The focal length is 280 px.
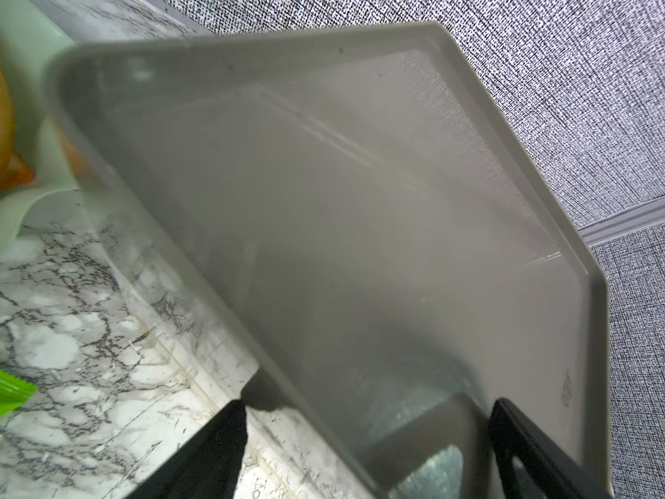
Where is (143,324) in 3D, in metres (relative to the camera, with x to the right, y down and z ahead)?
(-0.143, 0.054, 0.227)

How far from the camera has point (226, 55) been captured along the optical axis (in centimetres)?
8.8

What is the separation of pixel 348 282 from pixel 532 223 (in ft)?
0.470

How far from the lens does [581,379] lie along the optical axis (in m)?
0.139

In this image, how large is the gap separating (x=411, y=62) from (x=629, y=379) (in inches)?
30.34

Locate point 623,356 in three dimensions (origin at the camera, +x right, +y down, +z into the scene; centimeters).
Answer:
(62.5, 21.5, 53.9)

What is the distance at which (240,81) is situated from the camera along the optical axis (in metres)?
0.091

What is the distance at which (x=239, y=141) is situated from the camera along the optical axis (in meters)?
0.083

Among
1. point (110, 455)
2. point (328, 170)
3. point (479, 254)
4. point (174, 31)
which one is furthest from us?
point (174, 31)

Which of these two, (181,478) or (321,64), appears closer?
(181,478)

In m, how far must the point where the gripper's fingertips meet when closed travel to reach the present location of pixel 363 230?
0.057

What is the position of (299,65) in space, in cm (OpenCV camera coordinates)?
(-1.1, -6.3, 10.4)

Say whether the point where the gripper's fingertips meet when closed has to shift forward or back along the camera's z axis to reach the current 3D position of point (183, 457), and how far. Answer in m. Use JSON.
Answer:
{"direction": "back", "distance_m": 0.025}

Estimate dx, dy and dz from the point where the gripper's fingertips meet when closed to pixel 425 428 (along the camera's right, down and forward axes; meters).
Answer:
(0.023, 0.006, -0.002)

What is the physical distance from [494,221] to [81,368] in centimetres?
27.8

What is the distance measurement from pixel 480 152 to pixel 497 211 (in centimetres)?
3.3

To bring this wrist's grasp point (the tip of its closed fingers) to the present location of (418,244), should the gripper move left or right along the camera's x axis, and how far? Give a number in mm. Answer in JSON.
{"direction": "right", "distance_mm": 26}

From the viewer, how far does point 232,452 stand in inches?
3.35

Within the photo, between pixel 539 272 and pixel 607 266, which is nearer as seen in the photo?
pixel 539 272

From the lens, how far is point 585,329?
0.511 ft

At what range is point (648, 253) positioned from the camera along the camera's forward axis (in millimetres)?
546

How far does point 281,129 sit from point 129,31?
324 millimetres

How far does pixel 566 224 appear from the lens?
0.588ft

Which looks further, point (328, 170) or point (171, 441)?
point (171, 441)

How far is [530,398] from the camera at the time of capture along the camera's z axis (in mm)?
116

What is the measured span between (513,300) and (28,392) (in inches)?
11.23

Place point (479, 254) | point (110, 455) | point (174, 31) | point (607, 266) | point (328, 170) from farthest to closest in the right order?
point (607, 266) → point (174, 31) → point (110, 455) → point (479, 254) → point (328, 170)
